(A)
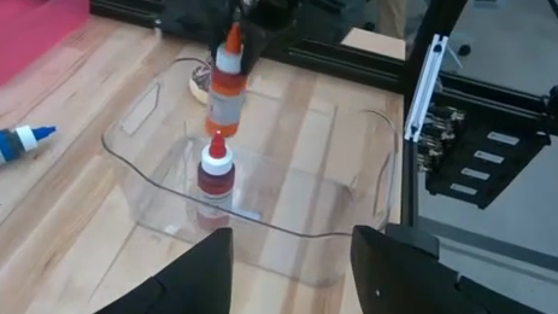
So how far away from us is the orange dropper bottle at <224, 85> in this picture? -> about 35.4 centimetres
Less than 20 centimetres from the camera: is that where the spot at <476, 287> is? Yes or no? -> yes
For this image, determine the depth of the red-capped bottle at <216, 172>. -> about 34.1 centimetres
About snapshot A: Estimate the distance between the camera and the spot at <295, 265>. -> about 39.3 centimetres
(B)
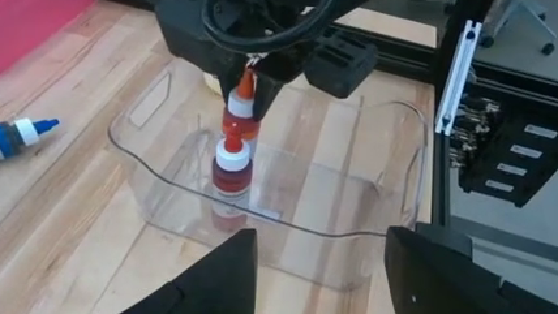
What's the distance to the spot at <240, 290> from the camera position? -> about 8.0 centimetres
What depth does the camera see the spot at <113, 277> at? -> about 36.4 centimetres
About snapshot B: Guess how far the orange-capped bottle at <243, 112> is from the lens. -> about 36.3 centimetres
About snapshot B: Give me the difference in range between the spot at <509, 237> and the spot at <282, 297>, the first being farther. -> about 118.1 centimetres
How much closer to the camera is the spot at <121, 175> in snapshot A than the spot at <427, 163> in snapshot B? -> 7.7 centimetres
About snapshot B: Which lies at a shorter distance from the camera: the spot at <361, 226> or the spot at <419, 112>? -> the spot at <361, 226>
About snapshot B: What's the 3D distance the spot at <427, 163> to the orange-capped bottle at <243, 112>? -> about 26.4 centimetres
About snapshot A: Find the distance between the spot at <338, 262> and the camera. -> about 40.3 centimetres
